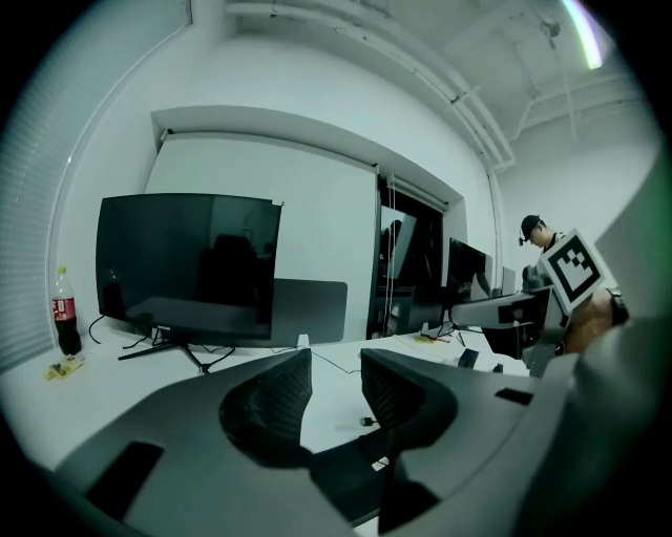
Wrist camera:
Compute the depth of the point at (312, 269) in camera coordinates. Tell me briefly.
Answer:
It's roughly 78.3 centimetres from the lens.
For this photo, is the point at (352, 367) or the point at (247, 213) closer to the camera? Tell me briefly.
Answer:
The point at (247, 213) is closer to the camera.
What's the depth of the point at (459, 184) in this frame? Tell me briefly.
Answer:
111.7 centimetres from the camera.
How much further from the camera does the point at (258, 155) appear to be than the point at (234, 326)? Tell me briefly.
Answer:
The point at (258, 155) is farther by 30.8 centimetres.
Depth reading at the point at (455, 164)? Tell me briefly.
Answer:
About 112.8 centimetres from the camera.
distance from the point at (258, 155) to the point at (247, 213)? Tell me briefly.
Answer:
It's about 58.2 centimetres.
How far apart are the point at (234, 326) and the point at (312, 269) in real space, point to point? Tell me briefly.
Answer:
They're about 46.8 centimetres apart.
